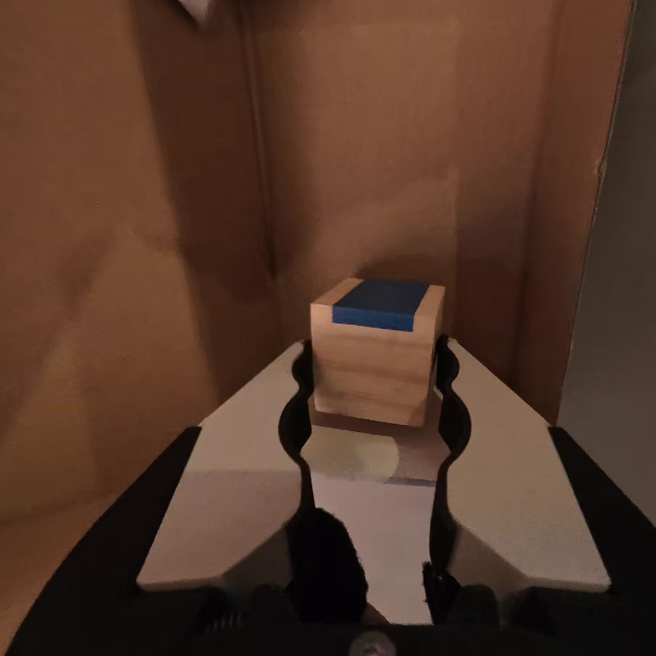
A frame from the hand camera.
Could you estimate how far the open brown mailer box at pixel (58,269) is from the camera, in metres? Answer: About 0.111 m
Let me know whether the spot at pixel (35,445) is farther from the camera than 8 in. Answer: Nope
